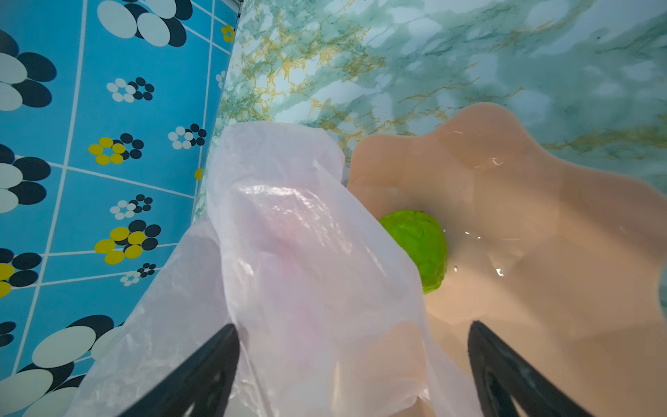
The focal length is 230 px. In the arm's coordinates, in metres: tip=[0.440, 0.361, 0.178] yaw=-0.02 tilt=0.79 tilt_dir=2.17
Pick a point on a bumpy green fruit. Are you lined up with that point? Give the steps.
Bumpy green fruit: pixel (415, 230)
Where the gripper would land if it went straight down: (432, 278)
Error right in the picture ≈ 0.001 m
Error up in the picture ≈ 0.042 m
Picture right, in the arm's axes = (cos(yaw), sin(yaw)) = (cos(-0.02), sin(-0.02)) = (1.000, -0.020)
Picture up, in the arm's axes = (-sin(yaw), cos(yaw)) = (0.020, 1.000)
Move = error right * picture right + error up * picture up = 0.001 * (1.000, -0.020) + 0.042 * (0.020, 1.000) = (0.002, 0.042) m
Goal = tip + move = (0.440, 0.361) + (0.002, 0.042) = (0.442, 0.403) m
Distance to move = sqrt(0.002^2 + 0.042^2) = 0.042 m
Lined up (within 0.02 m)? 0.042 >= 0.02, so no
